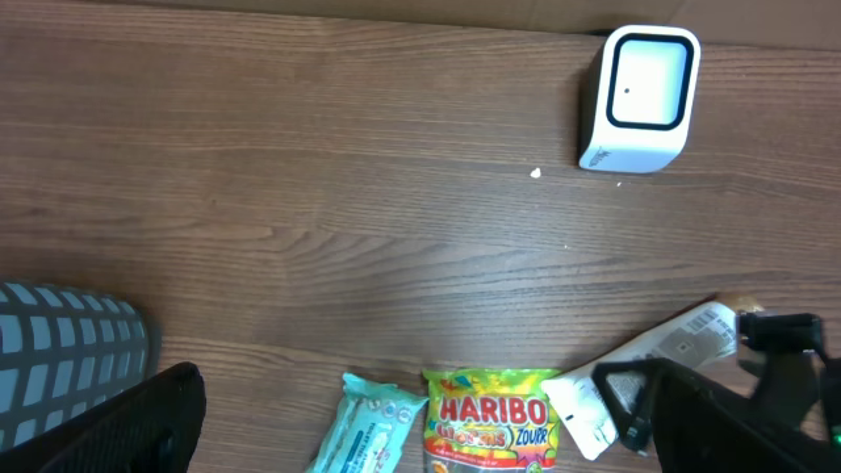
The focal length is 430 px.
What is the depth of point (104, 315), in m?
0.352
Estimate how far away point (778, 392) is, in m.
0.271
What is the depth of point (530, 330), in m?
0.438
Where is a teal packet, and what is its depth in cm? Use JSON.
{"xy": [360, 448], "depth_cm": 38.9}
